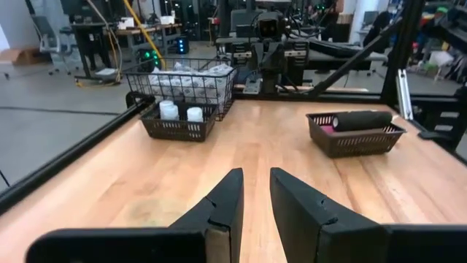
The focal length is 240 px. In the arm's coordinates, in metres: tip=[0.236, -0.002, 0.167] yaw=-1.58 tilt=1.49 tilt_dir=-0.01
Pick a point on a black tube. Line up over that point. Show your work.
Black tube: at (363, 120)
Where the gripper would land: below the image
Gap right in the image ≈ 0.235 m
Gap up in the image ≈ 0.332 m
Image right, in the arm's axes = (cos(yaw), sin(yaw)) = (cos(-1.58), sin(-1.58)) = (-0.009, -1.000)
Image up, in the arm's axes = (-sin(yaw), cos(yaw)) = (1.000, -0.009)
Move = gap right × image right + gap up × image up = 0.235 × (-0.009, -1.000) + 0.332 × (1.000, -0.009) = (0.330, -0.238) m
New position = tip + move = (0.236, -0.002) + (0.330, -0.238) = (0.566, -0.240) m
Distance to move = √(0.330² + (-0.238)²) = 0.407 m
Lined up to begin with (within 0.02 m)? 0.407 ≥ 0.02, so no
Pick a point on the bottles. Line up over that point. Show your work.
Bottles: at (195, 115)
Where the gripper would land: below the image
Gap right in the image ≈ -0.098 m
Gap up in the image ≈ 0.392 m
Image right, in the arm's axes = (cos(yaw), sin(yaw)) = (cos(-1.58), sin(-1.58)) = (-0.009, -1.000)
Image up, in the arm's axes = (-sin(yaw), cos(yaw)) = (1.000, -0.009)
Move = gap right × image right + gap up × image up = -0.098 × (-0.009, -1.000) + 0.392 × (1.000, -0.009) = (0.393, 0.094) m
New position = tip + move = (0.236, -0.002) + (0.393, 0.094) = (0.629, 0.092) m
Distance to move = √(0.393² + 0.094²) = 0.404 m
Lined up to begin with (within 0.02 m)? 0.404 ≥ 0.02, so no
